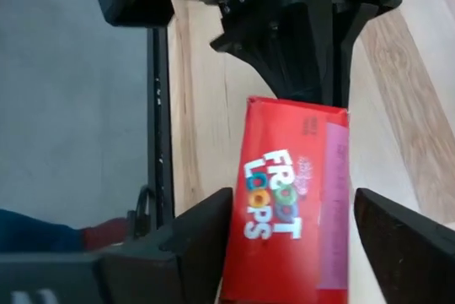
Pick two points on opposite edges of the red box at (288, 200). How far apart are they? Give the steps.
True size ~ 3.6 cm
Endpoints: (234, 199), (348, 202)
Size in the image = sqrt((348 - 234)**2 + (202 - 199)**2) = 114 px
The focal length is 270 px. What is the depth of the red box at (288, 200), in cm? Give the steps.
Depth = focal length * true size / size in the image = 270 * 3.6 / 114 = 8.5 cm
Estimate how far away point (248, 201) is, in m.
0.082
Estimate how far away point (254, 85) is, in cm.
24.8
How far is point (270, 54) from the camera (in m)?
0.126
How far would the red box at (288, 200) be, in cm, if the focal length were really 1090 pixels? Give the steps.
Depth = focal length * true size / size in the image = 1090 * 3.6 / 114 = 34.4 cm
